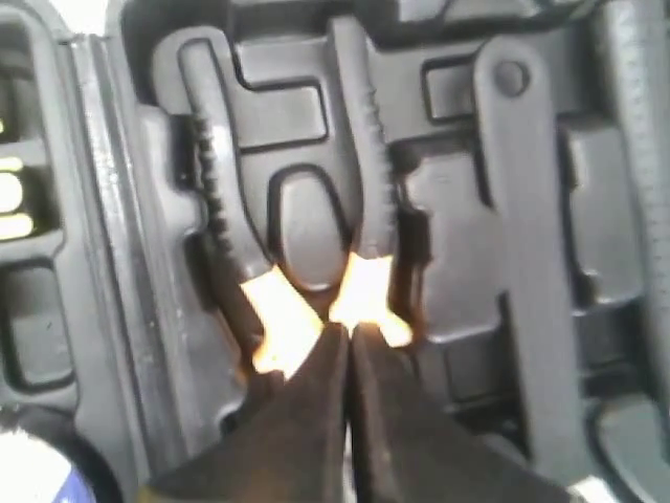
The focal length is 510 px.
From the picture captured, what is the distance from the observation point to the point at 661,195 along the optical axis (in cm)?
15.8

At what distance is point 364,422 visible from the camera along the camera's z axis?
82mm

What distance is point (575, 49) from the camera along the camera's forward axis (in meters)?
0.168

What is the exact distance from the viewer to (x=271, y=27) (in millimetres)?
154

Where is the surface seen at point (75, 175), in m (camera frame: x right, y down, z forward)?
(-0.064, -0.013, 0.128)

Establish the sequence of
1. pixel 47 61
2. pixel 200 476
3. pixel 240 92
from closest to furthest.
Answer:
1. pixel 200 476
2. pixel 47 61
3. pixel 240 92

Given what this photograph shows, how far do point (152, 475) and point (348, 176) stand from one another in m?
0.096

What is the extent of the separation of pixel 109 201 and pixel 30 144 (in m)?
0.037

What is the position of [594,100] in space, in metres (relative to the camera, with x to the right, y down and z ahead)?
(0.082, -0.041, 0.164)

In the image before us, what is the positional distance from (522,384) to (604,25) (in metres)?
0.113

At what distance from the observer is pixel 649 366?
168 millimetres

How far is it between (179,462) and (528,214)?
0.116 meters

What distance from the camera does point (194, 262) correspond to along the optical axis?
0.135 meters

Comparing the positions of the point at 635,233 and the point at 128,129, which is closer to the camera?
the point at 128,129

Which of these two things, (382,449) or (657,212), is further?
(657,212)

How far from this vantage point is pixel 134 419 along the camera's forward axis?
0.130 m

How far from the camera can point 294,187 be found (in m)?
0.149

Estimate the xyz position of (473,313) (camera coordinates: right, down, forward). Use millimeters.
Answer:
(40, 24, 147)

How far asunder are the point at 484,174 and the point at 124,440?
0.120 meters

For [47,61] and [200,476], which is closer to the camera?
[200,476]

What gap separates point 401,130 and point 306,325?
0.068 m

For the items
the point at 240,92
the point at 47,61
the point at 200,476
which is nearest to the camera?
the point at 200,476

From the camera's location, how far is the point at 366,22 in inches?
6.11
